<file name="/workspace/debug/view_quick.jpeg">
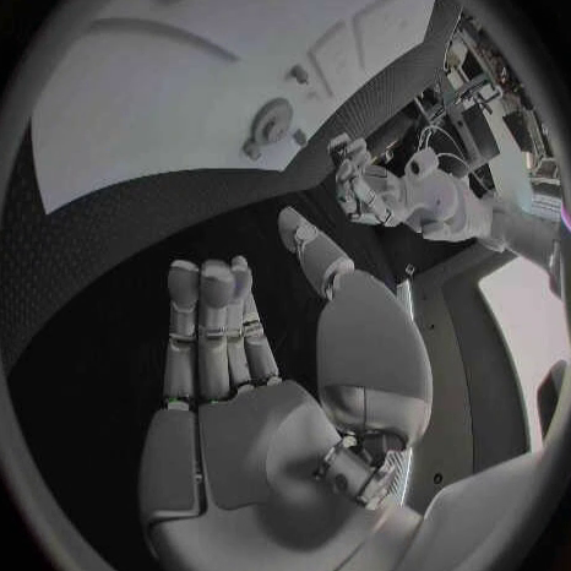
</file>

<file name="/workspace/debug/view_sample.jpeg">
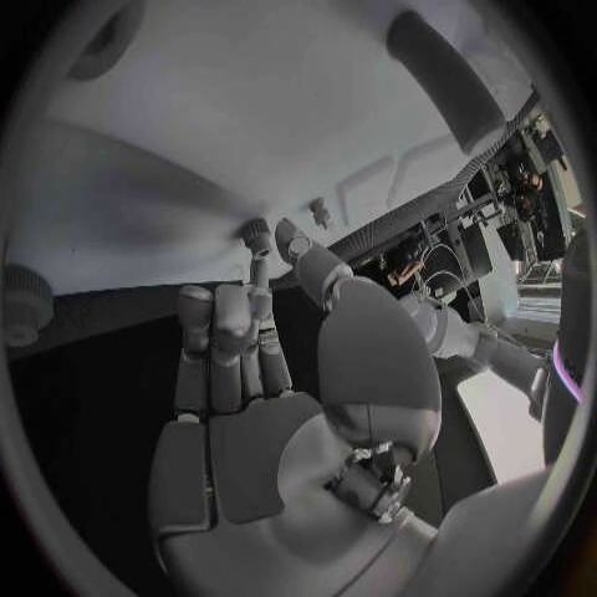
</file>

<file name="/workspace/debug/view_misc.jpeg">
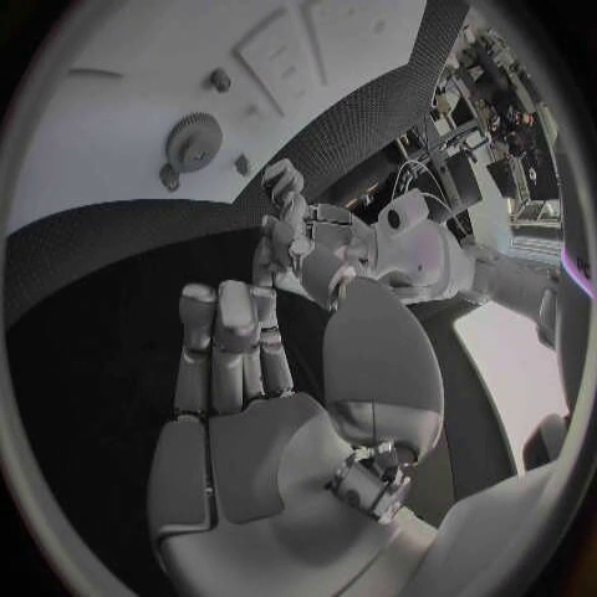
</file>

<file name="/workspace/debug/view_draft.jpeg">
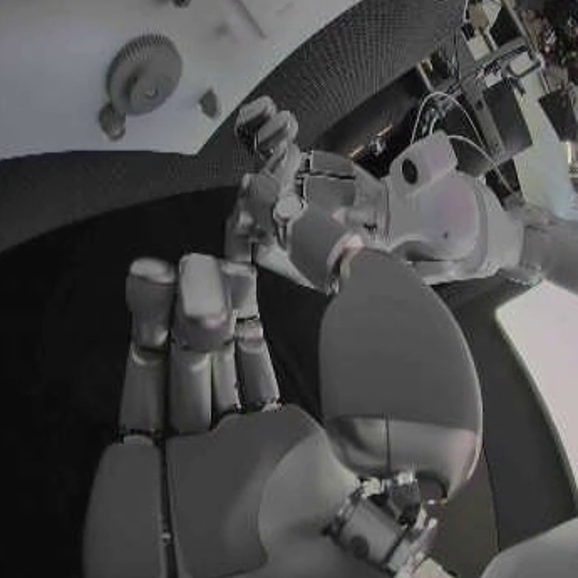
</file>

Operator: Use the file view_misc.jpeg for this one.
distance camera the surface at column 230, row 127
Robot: approx. 14.4 cm
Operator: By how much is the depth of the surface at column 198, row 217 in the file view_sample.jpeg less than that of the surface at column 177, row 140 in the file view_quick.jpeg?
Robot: 2.6 cm
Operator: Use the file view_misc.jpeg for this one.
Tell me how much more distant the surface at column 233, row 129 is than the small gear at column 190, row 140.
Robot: approx. 3.5 cm
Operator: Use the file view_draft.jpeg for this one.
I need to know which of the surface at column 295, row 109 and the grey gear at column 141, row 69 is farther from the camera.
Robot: the surface at column 295, row 109
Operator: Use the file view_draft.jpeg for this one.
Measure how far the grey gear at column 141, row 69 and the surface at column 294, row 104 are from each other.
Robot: approx. 29.8 cm
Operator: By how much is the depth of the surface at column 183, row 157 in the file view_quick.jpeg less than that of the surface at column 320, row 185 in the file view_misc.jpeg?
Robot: 38.5 cm
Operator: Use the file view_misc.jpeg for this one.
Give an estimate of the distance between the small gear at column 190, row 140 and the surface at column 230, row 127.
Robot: approx. 5.4 cm
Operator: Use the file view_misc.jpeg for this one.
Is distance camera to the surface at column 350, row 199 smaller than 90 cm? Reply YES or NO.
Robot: NO
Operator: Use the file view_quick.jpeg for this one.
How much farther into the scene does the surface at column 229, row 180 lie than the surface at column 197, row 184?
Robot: approx. 5.2 cm
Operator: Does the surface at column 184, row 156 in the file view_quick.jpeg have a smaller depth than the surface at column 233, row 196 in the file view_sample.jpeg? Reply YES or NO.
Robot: NO
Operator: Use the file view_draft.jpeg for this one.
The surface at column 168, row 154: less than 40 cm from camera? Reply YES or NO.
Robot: YES
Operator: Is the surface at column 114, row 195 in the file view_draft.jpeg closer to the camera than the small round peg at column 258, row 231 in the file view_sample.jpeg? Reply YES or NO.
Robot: NO
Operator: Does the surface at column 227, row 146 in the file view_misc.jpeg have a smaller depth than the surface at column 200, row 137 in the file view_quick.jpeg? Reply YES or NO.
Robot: NO
